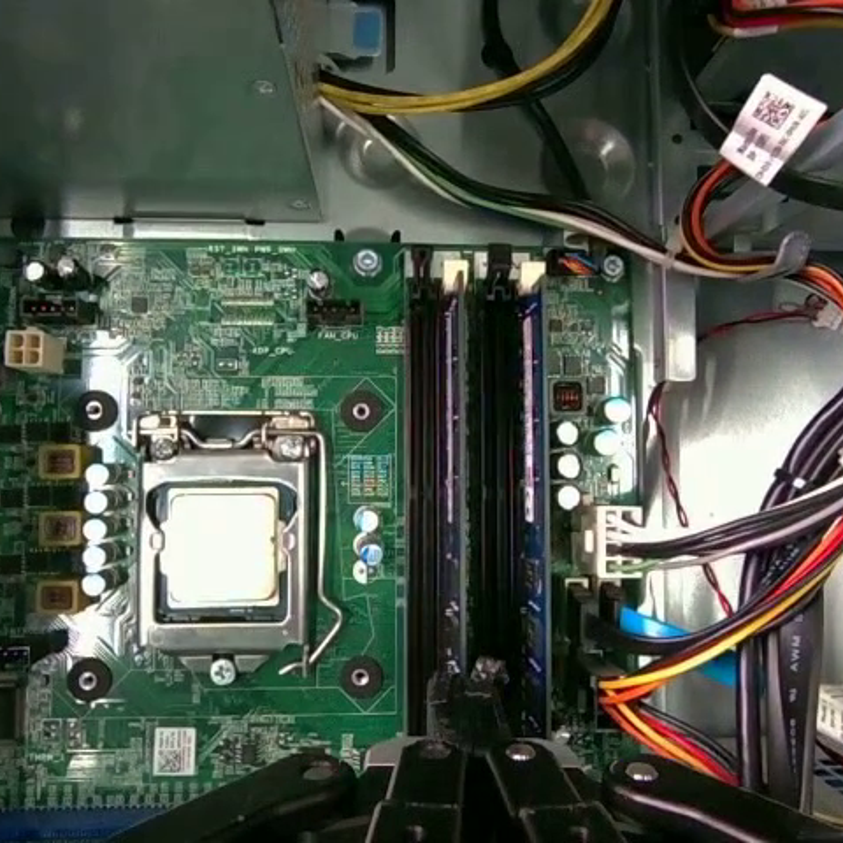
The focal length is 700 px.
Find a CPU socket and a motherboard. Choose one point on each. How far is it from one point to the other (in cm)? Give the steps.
CPU socket: at (234, 482), depth ≈ 19.3 cm
Motherboard: at (195, 517), depth ≈ 19.0 cm
Offset across the image ≈ 1.4 cm
Depth offset = 19.3 − 19.0 = 0.3 cm
Total distance = √(offset across the image² + depth offset²) = √(1.4² + 0.3²) = 1.4 cm
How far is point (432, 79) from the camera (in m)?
0.218
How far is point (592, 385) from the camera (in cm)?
20.4
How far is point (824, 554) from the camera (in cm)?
15.2
